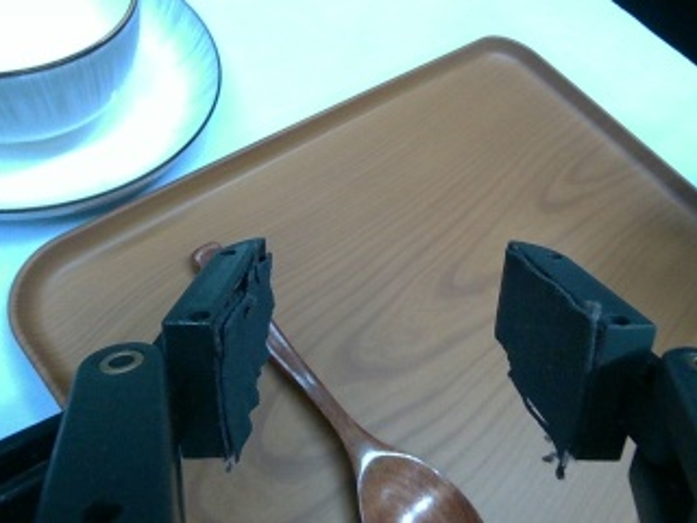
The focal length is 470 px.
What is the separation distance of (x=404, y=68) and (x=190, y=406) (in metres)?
0.311

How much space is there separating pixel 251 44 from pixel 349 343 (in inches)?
8.18

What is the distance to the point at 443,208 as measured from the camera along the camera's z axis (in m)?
0.277

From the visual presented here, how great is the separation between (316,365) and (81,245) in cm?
11.6

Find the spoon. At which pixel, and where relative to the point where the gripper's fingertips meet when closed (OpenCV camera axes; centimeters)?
(321,397), offset (-1.9, 4.9, 8.4)

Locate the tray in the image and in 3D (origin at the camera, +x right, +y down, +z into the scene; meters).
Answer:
(534, 164), at (0.124, -0.065, 0.317)

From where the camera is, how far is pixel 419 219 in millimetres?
268

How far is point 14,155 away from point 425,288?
0.677 ft

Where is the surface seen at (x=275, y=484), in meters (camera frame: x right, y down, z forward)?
(-0.029, 0.087, 0.184)

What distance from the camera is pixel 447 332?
237mm

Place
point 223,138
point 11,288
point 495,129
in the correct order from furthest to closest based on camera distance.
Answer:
point 495,129 > point 223,138 > point 11,288

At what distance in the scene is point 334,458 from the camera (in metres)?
0.194

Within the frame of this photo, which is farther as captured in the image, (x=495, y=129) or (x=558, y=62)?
(x=558, y=62)

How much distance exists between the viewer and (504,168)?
0.307 meters

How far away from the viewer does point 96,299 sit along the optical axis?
0.200 meters

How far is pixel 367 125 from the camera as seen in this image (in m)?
0.293

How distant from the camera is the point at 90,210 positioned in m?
0.219

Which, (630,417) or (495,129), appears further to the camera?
(495,129)

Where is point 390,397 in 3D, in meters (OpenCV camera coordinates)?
(0.019, 0.061, 0.213)
